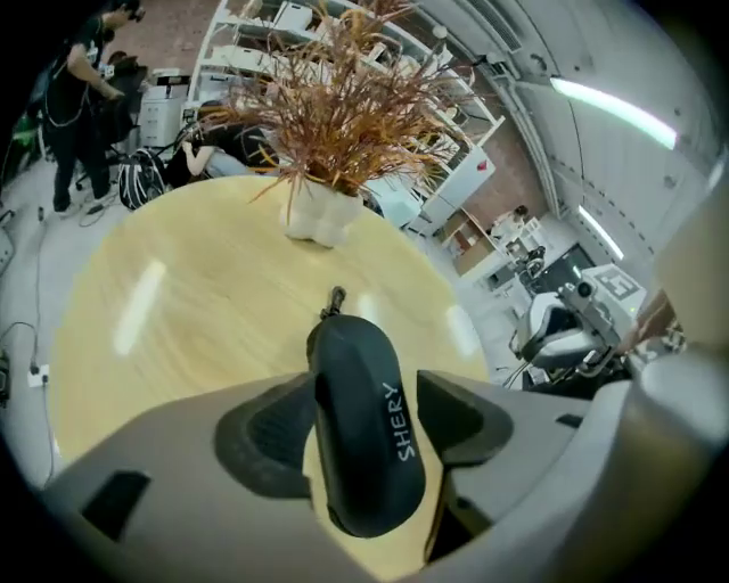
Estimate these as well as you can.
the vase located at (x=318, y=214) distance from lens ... 183 mm
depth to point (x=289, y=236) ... 206 mm
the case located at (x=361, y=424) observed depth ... 92 mm
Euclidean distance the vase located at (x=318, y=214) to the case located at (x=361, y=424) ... 200 mm
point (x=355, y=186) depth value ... 163 mm
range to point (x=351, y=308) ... 196 mm
